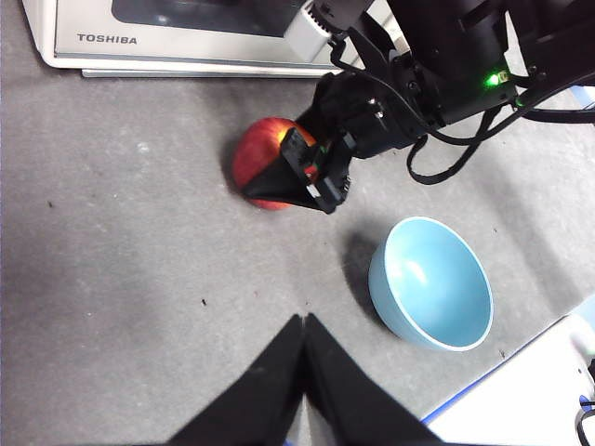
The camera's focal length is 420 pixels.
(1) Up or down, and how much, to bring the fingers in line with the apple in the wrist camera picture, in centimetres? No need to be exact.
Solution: 1 up
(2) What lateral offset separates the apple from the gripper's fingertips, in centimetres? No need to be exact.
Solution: 4 left
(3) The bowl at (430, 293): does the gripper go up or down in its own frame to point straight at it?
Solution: down
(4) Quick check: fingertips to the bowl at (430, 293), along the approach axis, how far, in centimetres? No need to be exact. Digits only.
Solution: 27
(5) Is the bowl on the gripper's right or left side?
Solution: right
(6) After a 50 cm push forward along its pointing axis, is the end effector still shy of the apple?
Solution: no
